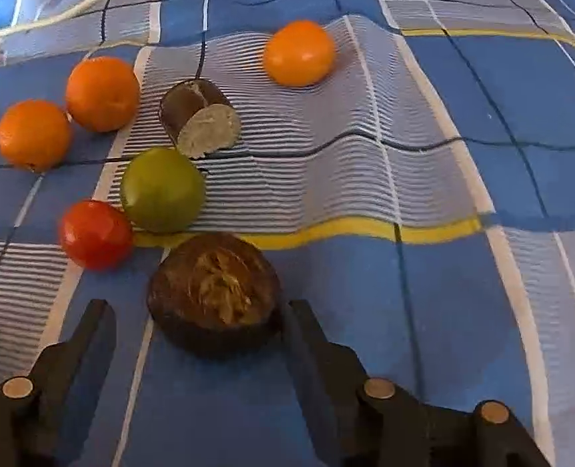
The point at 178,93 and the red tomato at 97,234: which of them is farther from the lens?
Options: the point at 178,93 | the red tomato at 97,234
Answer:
the point at 178,93
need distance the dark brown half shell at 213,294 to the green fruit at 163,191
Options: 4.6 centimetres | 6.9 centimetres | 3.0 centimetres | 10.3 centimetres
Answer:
4.6 centimetres
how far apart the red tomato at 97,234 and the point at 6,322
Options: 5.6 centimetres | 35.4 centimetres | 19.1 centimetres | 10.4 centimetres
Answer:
5.6 centimetres
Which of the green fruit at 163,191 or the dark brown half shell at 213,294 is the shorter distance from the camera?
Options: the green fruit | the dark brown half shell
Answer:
the dark brown half shell
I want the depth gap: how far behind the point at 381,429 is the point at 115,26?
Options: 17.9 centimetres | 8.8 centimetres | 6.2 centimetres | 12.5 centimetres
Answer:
17.9 centimetres
